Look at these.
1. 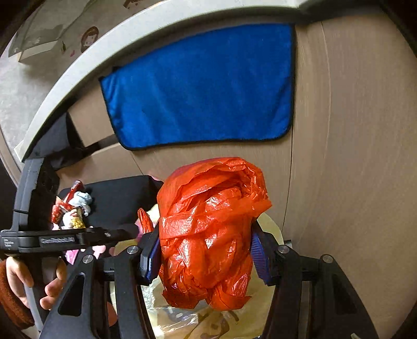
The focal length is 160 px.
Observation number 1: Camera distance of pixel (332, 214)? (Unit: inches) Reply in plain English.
Approximately 8.6 inches.
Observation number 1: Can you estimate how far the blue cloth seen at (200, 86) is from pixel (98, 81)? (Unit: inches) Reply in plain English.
About 9.2 inches, straight-line.
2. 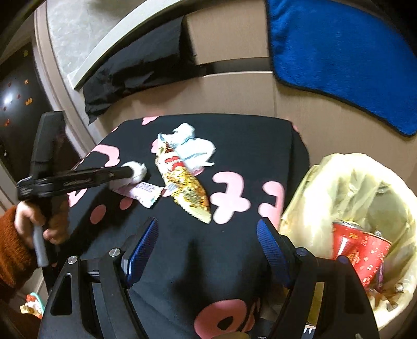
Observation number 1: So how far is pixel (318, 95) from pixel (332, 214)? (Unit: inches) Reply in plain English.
8.4 inches
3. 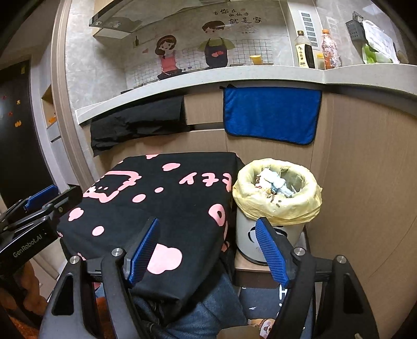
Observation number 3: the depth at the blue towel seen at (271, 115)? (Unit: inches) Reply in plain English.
20.7 inches or so.
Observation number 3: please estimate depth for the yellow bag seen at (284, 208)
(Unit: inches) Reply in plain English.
13.0 inches or so.
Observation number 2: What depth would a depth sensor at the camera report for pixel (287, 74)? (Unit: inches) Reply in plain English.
Its depth is about 8.4 inches.
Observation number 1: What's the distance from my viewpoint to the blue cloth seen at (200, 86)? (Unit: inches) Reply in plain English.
Close to 9.4 inches.
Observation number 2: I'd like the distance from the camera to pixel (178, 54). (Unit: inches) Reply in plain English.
Approximately 9.7 inches.
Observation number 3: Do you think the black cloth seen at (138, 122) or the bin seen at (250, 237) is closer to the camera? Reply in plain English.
That's the bin.
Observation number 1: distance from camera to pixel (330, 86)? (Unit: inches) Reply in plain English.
About 6.1 inches.
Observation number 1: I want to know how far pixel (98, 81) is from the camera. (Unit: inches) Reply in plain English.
It's about 9.5 inches away.
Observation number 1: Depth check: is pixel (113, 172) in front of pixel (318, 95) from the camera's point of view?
no
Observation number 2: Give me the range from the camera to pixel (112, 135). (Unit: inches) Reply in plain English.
It's 19.6 inches away.
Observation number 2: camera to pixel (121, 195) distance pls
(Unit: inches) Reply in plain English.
It's about 9.5 inches away.
